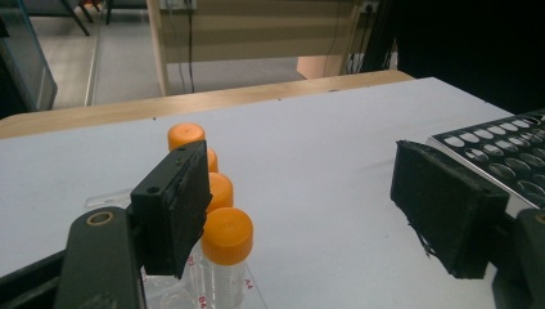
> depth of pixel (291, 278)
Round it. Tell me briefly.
I'd estimate 22cm.
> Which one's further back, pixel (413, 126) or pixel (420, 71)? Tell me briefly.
The farther one is pixel (420, 71).
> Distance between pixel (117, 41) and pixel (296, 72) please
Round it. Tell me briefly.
Around 180cm, point to point.
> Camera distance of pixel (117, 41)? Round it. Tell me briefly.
I'd say 271cm.
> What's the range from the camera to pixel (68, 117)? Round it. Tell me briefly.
I'd estimate 41cm.
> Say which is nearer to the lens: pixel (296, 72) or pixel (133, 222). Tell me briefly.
The closer one is pixel (133, 222).
